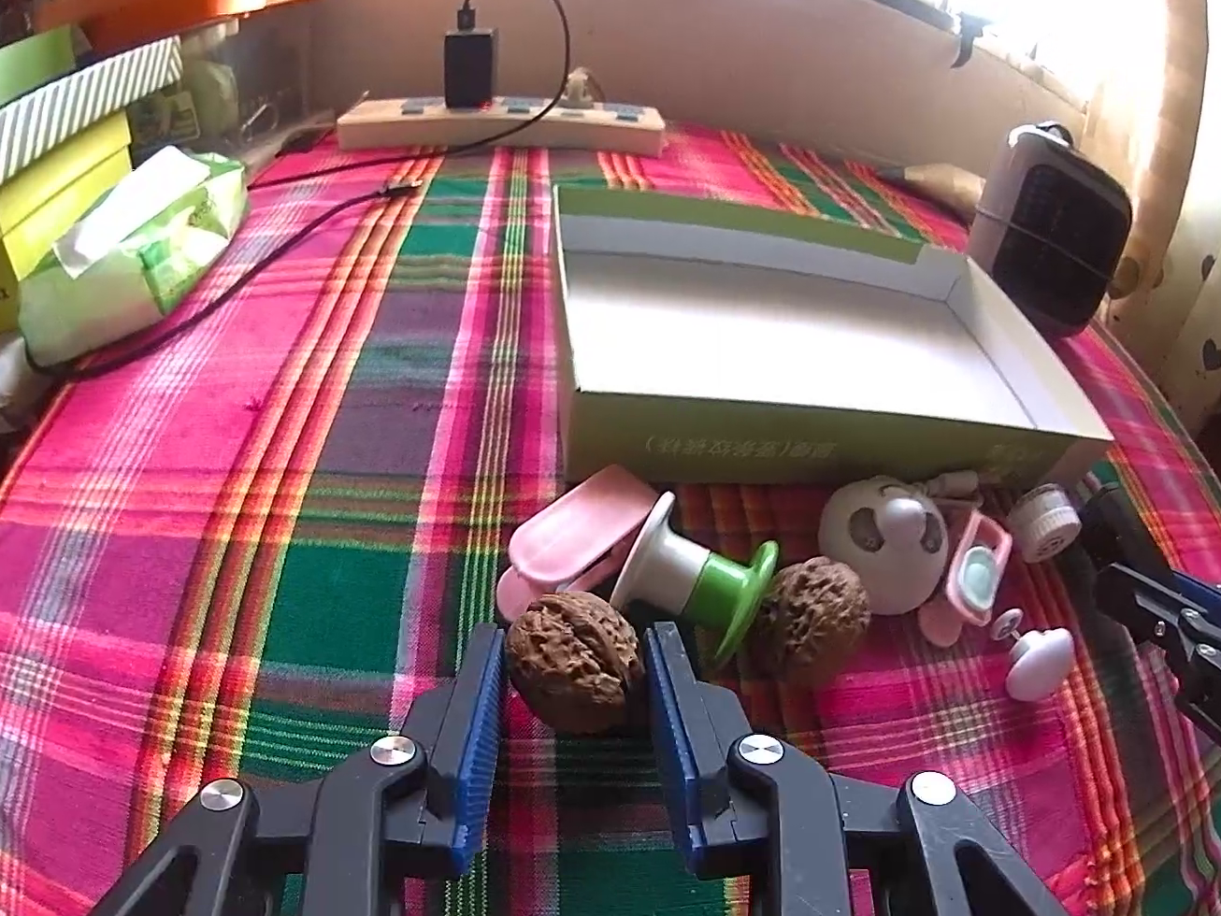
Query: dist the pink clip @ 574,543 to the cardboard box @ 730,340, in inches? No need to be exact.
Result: It's about 5 in.
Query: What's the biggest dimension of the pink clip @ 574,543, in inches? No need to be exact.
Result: Probably 2 in.
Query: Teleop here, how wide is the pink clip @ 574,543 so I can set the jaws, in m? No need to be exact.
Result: Maybe 0.02 m.
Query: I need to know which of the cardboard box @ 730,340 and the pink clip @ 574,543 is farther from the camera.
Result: The cardboard box is the farther one.
